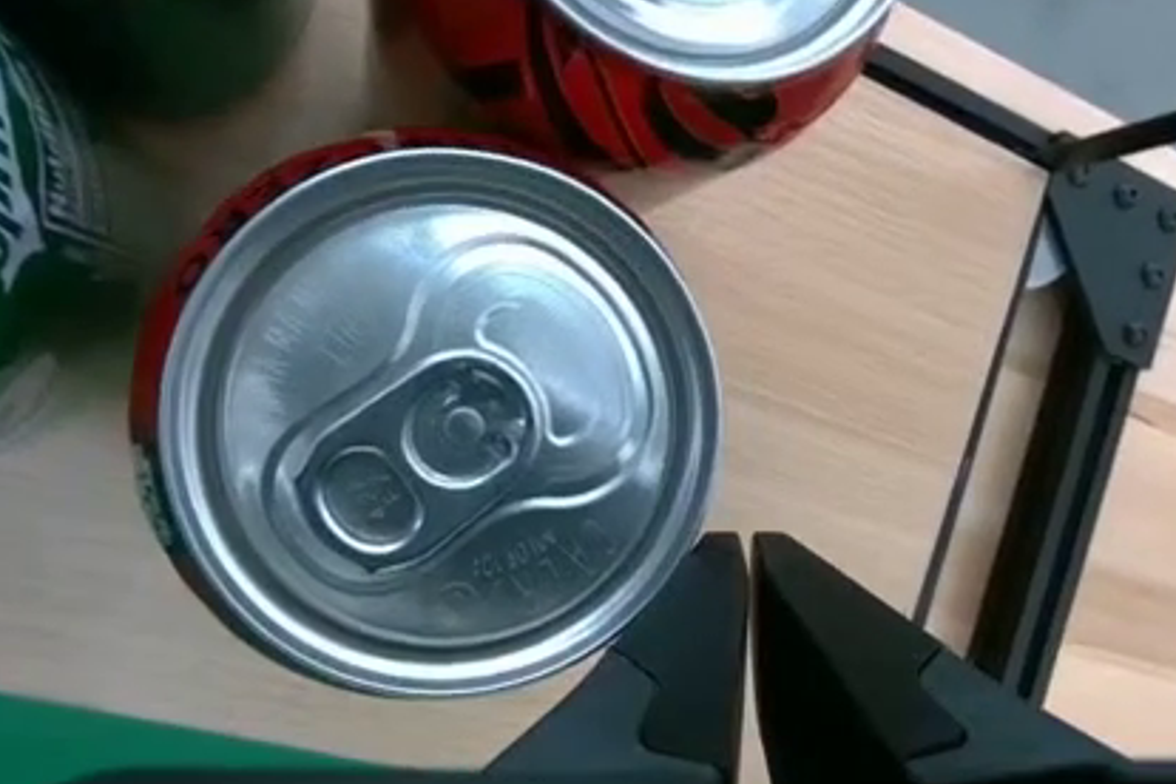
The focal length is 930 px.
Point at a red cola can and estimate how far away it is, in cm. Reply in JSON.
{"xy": [651, 41], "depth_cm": 9.5}
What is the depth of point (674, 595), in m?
0.09
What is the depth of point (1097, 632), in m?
0.33
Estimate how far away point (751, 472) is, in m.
0.24
